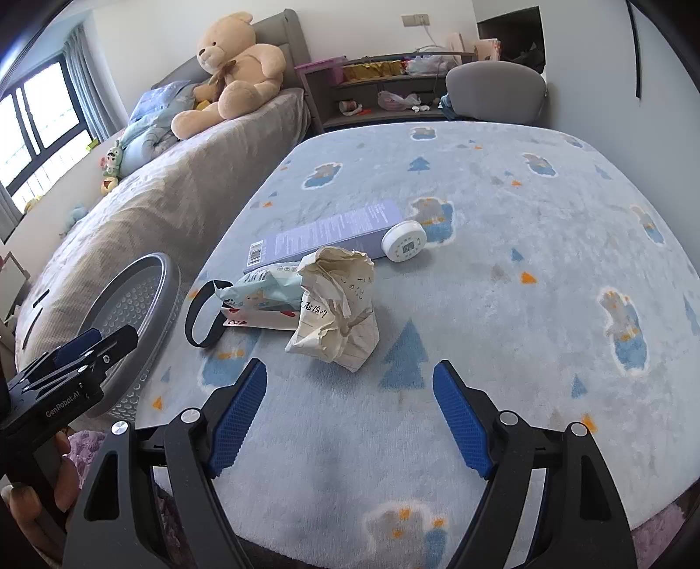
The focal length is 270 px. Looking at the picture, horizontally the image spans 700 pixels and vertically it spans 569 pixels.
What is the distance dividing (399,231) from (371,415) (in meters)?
0.139

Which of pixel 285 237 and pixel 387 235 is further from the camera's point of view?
pixel 285 237

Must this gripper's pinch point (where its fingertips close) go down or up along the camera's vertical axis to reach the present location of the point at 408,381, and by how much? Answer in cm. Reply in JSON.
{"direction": "down", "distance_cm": 2.1}

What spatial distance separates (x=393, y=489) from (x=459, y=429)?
0.079m

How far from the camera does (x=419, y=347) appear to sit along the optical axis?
181mm

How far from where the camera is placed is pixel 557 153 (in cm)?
32.9

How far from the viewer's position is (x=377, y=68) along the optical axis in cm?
121.4

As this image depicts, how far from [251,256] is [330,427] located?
16.6 centimetres

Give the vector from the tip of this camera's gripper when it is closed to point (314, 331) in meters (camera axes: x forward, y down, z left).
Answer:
(0.021, -0.015, 0.022)

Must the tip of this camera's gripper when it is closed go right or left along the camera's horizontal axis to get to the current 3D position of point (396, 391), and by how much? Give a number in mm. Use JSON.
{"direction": "right", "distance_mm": 28}

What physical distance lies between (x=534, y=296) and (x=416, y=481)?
0.164m

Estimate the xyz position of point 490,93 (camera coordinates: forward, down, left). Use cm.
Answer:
(58.7, -63.4, -44.1)

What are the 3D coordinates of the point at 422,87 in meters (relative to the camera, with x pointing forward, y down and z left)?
(1.125, -1.135, -0.397)

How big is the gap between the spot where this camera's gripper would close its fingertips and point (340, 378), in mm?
56

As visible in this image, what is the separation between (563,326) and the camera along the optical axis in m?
0.158

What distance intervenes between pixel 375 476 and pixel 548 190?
37.1cm

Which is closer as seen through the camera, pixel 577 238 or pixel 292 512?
pixel 292 512

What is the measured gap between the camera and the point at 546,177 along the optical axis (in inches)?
11.22

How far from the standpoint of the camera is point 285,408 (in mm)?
172

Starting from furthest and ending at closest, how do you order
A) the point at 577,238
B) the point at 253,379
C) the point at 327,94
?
the point at 327,94, the point at 577,238, the point at 253,379

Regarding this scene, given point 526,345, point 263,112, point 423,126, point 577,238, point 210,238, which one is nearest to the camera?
point 526,345

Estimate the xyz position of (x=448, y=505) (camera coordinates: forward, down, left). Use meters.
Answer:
(0.110, 0.120, -0.055)

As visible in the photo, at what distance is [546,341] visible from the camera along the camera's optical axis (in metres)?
0.156

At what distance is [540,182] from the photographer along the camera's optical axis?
10.97 inches

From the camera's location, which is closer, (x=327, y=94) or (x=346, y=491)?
(x=346, y=491)

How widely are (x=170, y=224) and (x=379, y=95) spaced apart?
1.163 m

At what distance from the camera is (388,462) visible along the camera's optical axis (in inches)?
5.35
